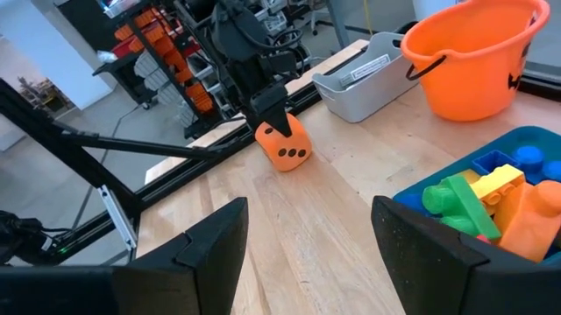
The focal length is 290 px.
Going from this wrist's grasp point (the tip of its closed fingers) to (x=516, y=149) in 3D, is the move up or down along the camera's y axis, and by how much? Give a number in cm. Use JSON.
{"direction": "up", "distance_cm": 3.0}

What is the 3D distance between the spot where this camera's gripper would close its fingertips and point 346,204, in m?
0.333

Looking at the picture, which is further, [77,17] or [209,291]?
[77,17]

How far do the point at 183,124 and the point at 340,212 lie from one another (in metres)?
2.648

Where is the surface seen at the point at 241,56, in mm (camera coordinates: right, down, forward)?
(-56, -144, 395)

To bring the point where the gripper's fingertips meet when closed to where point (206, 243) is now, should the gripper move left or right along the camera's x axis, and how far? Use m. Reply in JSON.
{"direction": "left", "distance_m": 0.028}

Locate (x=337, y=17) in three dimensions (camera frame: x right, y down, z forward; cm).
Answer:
(49.2, -126.6, 250.1)

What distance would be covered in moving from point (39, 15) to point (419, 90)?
17.462 ft

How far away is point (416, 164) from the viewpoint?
42.4 cm

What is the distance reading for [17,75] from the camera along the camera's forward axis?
4208 millimetres

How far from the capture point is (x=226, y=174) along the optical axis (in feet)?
2.063

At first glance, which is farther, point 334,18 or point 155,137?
point 155,137

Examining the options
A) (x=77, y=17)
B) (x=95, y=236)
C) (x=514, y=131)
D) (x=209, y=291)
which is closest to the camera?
(x=209, y=291)

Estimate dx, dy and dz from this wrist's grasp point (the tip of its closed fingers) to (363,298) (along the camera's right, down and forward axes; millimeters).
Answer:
(83, 140, 212)

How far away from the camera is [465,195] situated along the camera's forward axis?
0.845 ft

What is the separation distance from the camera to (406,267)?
0.265 feet

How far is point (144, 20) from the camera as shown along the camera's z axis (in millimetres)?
2177

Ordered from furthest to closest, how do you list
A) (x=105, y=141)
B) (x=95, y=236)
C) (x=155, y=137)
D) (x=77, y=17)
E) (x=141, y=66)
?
1. (x=77, y=17)
2. (x=155, y=137)
3. (x=141, y=66)
4. (x=95, y=236)
5. (x=105, y=141)

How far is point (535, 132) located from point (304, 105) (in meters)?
0.446

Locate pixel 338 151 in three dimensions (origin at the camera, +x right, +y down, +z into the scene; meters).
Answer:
(0.105, -0.014, 0.520)

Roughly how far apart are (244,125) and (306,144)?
226 mm

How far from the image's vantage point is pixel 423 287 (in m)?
0.073

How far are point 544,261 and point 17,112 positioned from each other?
0.742 m

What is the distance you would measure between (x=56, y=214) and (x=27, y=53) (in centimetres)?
282.3

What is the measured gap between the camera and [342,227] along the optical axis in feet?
1.316

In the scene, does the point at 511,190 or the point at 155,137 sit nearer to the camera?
the point at 511,190

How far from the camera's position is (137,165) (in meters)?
2.905
